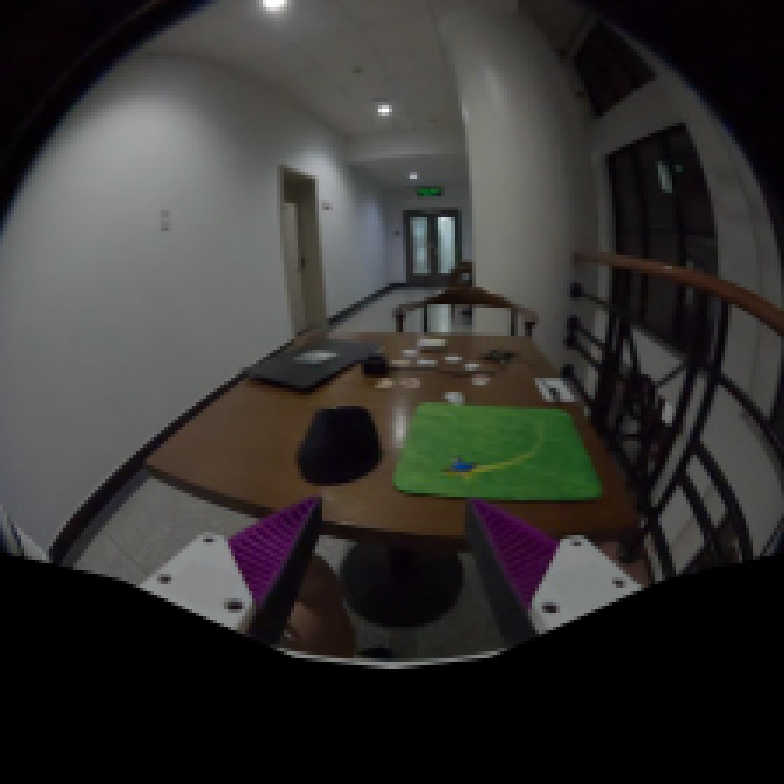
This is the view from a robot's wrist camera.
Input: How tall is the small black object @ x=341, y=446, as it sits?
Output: 5.2 cm
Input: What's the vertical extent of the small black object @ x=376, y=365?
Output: 2.7 cm
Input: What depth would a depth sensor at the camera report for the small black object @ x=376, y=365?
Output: 61.9 cm
